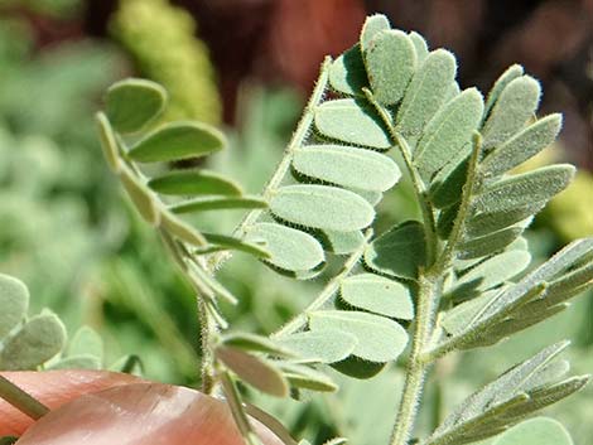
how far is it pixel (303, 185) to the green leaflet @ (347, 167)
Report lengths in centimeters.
0.3
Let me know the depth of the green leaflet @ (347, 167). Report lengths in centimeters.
12.6
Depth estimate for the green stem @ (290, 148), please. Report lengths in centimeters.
12.6
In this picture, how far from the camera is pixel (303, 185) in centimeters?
12.5
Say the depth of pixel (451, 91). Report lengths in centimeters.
12.6
